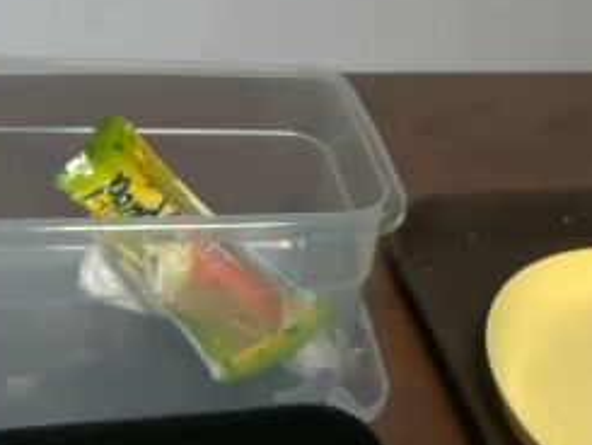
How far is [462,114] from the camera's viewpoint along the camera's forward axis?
58.1 centimetres

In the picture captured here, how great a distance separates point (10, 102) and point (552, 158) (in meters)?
0.353

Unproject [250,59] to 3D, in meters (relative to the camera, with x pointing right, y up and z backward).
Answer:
(-0.034, 0.126, -0.608)

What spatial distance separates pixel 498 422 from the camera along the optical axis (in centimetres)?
31.9

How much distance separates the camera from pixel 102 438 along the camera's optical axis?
260 millimetres

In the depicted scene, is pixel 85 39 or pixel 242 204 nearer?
pixel 242 204

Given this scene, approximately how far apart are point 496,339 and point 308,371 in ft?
0.288

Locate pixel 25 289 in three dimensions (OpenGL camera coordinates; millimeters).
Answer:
(-87, -21, -263)

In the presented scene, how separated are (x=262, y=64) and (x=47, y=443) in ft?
1.339

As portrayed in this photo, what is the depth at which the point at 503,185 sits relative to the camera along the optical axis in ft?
1.629

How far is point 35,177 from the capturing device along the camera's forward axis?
1.220ft

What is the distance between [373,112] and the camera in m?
0.572

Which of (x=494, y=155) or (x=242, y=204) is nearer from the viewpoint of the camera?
(x=242, y=204)

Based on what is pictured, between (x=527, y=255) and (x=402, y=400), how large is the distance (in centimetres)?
13.9

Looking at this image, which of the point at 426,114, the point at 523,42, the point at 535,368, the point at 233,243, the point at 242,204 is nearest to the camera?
the point at 233,243

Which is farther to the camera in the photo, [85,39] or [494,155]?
[85,39]

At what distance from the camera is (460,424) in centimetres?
32.1

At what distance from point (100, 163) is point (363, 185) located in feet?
0.397

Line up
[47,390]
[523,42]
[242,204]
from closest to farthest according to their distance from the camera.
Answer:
1. [47,390]
2. [242,204]
3. [523,42]

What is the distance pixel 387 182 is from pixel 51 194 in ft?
0.575

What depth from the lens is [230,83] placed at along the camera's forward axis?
36.0 cm

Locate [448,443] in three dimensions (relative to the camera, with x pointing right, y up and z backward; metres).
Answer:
(0.061, -0.088, -0.312)

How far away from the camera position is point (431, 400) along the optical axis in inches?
13.07
